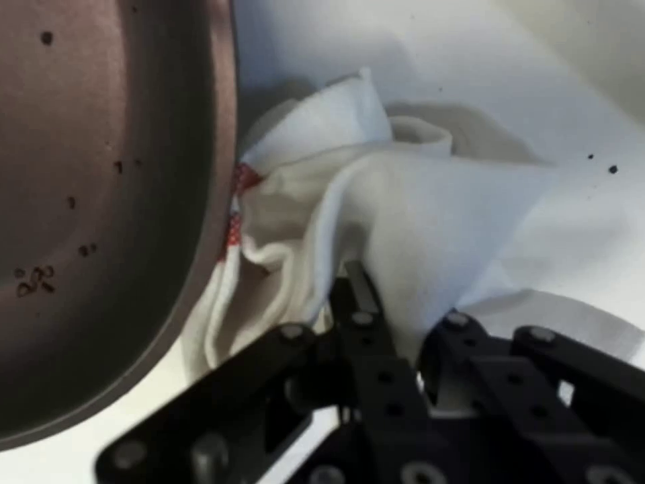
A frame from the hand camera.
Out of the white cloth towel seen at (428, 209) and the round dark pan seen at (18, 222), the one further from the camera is the round dark pan.
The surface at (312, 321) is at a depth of 14 centimetres.
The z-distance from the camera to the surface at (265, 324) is 15 centimetres.
